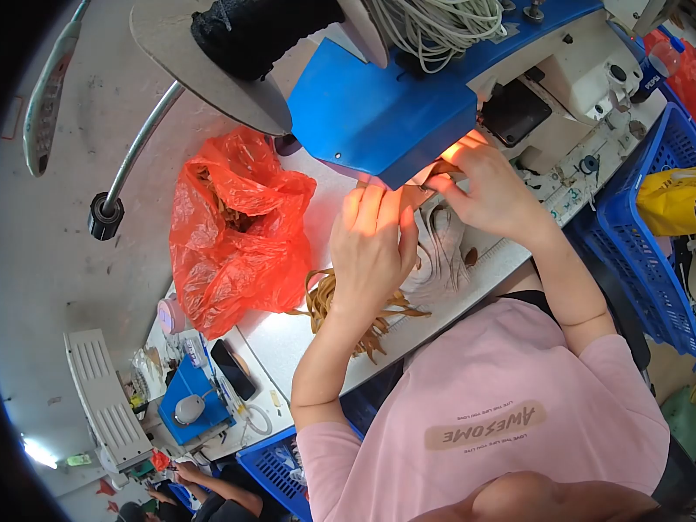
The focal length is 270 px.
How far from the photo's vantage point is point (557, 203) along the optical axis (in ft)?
1.10

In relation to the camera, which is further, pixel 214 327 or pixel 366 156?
pixel 214 327

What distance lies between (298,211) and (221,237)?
6.41 inches

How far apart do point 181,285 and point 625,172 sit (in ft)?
3.29

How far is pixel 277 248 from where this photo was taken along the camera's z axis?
45.2cm

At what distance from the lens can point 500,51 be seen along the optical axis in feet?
0.39

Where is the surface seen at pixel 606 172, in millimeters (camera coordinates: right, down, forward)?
(453, -164, 288)

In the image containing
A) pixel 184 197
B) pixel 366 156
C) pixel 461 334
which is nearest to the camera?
pixel 366 156

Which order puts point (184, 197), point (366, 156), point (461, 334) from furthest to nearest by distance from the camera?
point (184, 197), point (461, 334), point (366, 156)

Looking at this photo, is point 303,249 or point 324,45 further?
point 303,249

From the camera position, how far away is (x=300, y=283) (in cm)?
50.4

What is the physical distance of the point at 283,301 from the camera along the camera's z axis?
1.679 feet

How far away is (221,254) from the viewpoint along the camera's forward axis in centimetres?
47.1

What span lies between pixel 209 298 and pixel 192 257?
0.10 meters

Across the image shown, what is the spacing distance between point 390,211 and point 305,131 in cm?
10.5

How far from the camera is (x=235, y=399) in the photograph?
0.59m

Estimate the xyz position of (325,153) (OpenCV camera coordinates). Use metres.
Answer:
(-0.016, -0.069, 0.165)

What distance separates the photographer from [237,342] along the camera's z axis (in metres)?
0.60

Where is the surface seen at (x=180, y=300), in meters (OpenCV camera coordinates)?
(-0.367, 0.084, 0.494)

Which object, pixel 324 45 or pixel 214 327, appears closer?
pixel 324 45

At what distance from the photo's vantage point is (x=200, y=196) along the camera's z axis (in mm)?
410

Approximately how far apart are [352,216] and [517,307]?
36.1 centimetres

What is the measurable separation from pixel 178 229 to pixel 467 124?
0.52 m
